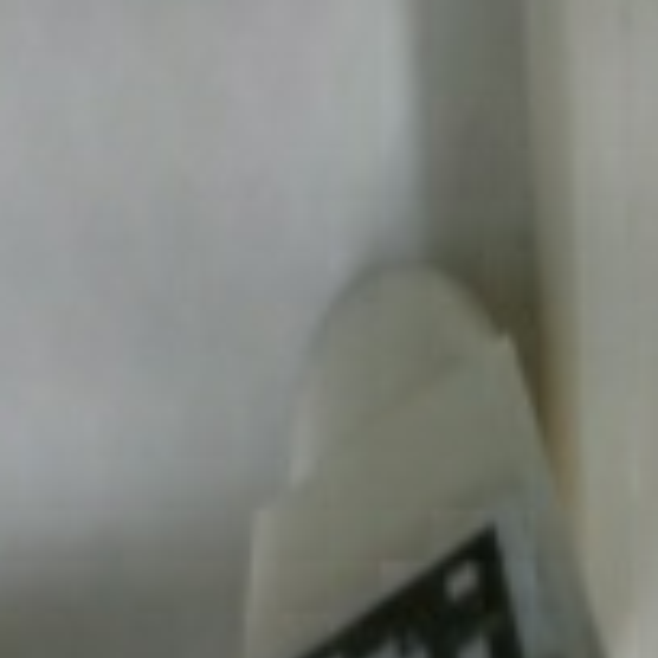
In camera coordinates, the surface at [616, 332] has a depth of 4.4 inches.
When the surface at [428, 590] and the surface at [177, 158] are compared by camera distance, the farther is the surface at [177, 158].
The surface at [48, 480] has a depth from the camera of 5.5 inches.
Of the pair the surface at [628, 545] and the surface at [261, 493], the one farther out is the surface at [261, 493].
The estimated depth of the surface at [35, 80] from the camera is 5.2 inches.
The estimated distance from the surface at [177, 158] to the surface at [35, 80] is 0.7 inches.
